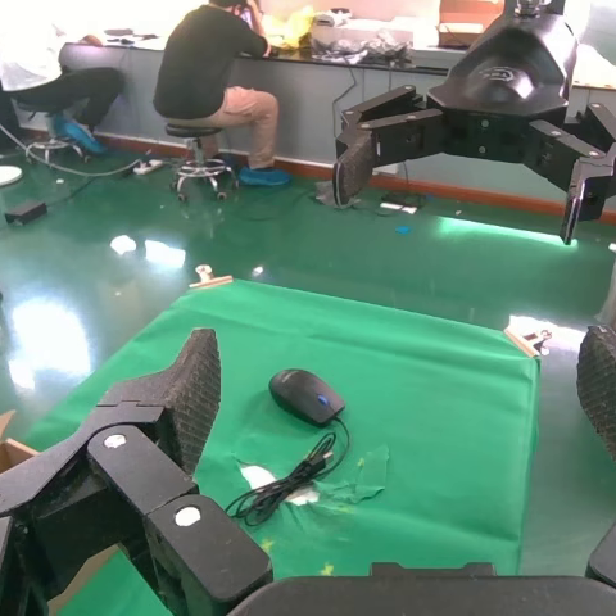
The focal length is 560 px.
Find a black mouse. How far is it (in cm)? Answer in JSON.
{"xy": [306, 397], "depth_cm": 70.3}
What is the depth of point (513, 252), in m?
2.85
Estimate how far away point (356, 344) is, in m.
0.84
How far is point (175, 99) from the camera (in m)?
3.02
